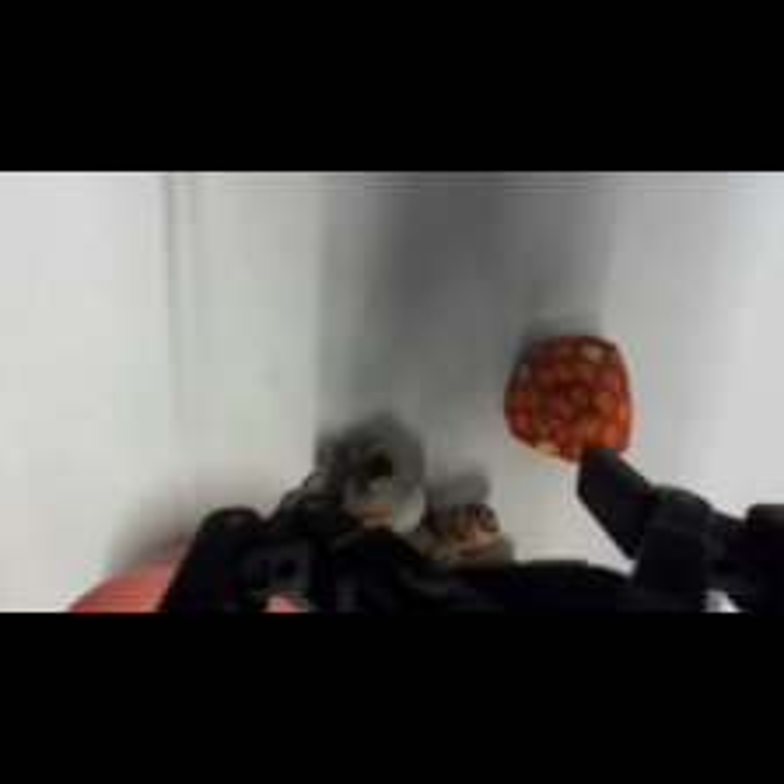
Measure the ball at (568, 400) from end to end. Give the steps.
Actual size ~ 6.7 cm
Edges: (568, 337), (568, 460)
Size in pixels = 460 - 337 = 123 px
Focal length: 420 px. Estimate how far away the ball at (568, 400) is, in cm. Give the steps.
Distance = focal length * actual size / size in pixels = 420 * 6.7 / 123 = 22.9 cm
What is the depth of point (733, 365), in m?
0.258
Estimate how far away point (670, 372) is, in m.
0.259
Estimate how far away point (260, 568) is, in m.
0.098
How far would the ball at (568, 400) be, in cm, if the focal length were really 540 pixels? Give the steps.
Distance = focal length * actual size / size in pixels = 540 * 6.7 / 123 = 29.4 cm
